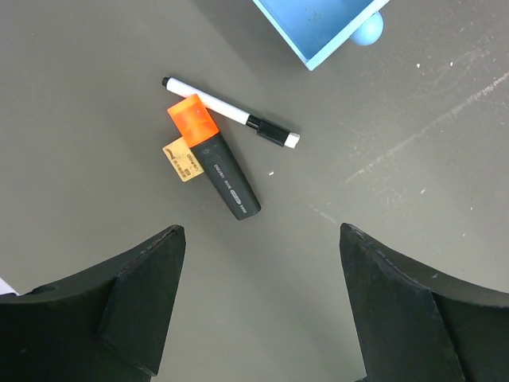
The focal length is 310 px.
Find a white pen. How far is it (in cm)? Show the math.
Position in the image: (269, 130)
Edge pixels: (162, 82), (295, 143)
Apparent size = sqrt((295 - 162)^2 + (143 - 82)^2) = 146 px
Actual size: about 11.1 cm
Distance from the camera = focal length * actual size / apparent size = 310 * 11.1 / 146 = 23.6 cm
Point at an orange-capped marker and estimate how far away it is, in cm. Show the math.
Position in the image: (196, 126)
Edge pixels: (182, 101), (249, 216)
Apparent size = sqrt((249 - 182)^2 + (216 - 101)^2) = 133 px
Actual size: about 10.3 cm
Distance from the camera = focal length * actual size / apparent size = 310 * 10.3 / 133 = 24.0 cm
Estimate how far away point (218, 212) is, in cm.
27.4
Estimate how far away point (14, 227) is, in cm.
31.5
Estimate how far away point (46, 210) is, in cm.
30.2
